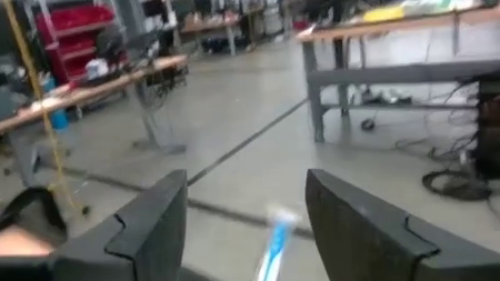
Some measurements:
<question>Please estimate how far the blue toothbrush at pixel 269,254 lies ahead of the gripper tips along its pointing axis. I need it in inches. Number only.</question>
<answer>5</answer>
<question>Is it a move to the right to line the TCP up with the blue toothbrush at pixel 269,254? Reply YES or NO.</question>
<answer>YES</answer>
<question>In the image seen by the wrist camera, must the arm shift upward or downward to aim at the blue toothbrush at pixel 269,254?</question>
<answer>down</answer>
